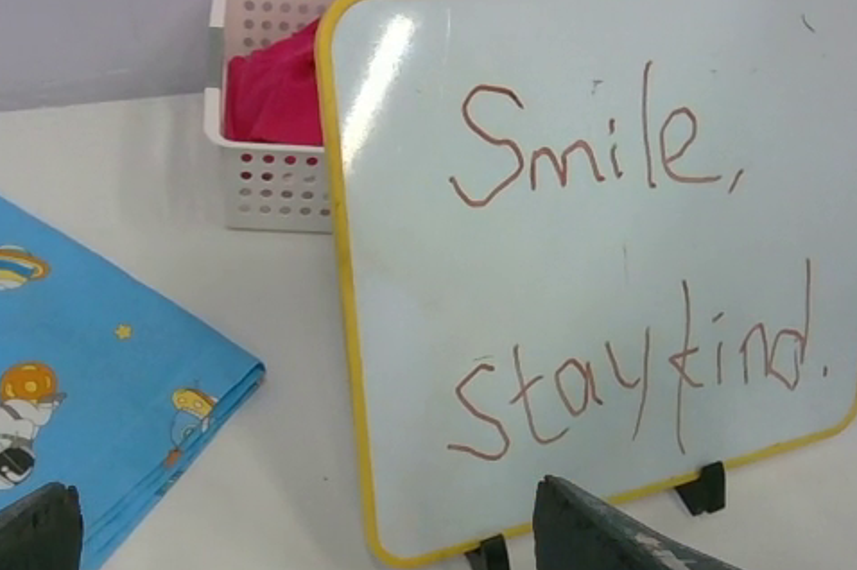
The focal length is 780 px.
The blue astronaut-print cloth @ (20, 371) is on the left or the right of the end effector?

Pretty sure it's left.

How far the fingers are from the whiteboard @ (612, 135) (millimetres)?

The fingertips are 305 mm from the whiteboard.

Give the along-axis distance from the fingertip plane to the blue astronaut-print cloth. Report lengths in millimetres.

I'd say 241 mm.

